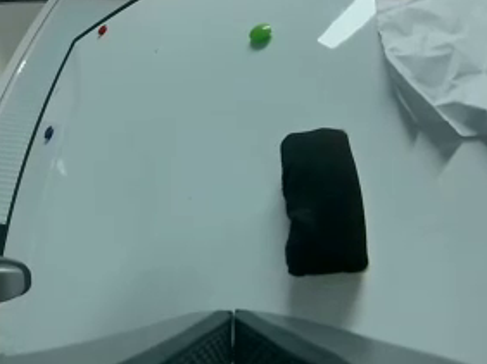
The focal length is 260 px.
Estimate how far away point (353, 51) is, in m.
0.24
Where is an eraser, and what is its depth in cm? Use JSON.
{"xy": [323, 202], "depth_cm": 17.4}
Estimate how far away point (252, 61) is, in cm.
30.1
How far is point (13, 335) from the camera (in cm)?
38.0
